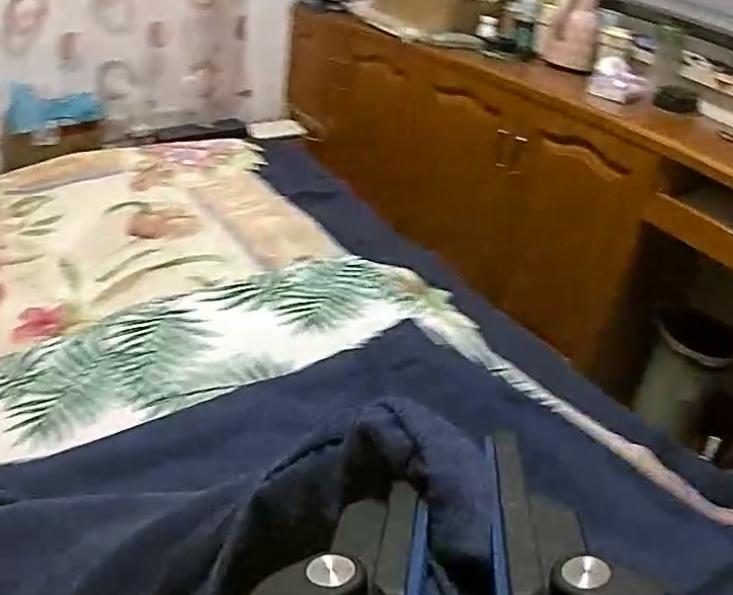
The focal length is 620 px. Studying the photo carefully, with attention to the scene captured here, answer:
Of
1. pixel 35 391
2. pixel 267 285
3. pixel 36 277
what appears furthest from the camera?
pixel 36 277

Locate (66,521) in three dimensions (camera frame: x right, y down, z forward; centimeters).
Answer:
(-14.0, 10.0, 24.8)

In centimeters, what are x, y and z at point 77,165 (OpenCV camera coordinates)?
(-66.8, -29.5, 129.9)

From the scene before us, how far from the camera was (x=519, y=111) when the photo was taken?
1417mm

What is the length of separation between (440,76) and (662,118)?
60.1 centimetres

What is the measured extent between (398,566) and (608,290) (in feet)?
4.510

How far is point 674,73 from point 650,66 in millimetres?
68

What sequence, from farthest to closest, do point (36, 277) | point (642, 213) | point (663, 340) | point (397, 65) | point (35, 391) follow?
point (397, 65)
point (663, 340)
point (642, 213)
point (36, 277)
point (35, 391)

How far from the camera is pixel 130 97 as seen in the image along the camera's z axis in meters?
1.899

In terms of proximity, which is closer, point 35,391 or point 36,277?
point 35,391

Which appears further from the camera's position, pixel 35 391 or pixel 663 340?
pixel 663 340

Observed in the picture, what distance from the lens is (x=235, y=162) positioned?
139.2cm

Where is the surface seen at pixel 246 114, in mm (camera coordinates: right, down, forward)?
(-448, -657, 2183)

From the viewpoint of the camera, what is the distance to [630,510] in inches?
11.93

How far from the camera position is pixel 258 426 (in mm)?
345

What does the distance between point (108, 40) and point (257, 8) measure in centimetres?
54.0

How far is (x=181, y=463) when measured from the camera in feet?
1.041

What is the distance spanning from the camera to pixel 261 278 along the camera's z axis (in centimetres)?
48.7

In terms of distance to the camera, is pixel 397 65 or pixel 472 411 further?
pixel 397 65

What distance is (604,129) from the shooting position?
1.241 m

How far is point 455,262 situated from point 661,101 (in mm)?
721

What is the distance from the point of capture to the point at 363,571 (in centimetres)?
7.5

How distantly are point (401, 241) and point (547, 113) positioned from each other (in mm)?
509
